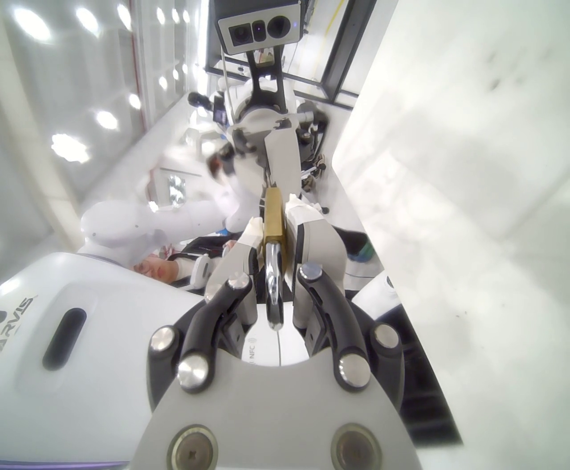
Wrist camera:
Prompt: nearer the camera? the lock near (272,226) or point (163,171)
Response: The lock near (272,226)

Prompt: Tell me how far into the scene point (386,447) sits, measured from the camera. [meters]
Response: About 0.046 m

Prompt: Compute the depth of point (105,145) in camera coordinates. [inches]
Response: About 147.4 in

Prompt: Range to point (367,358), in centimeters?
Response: About 6.1 cm

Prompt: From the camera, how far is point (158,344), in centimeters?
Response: About 6.8 cm

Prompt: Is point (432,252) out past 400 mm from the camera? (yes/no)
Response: No

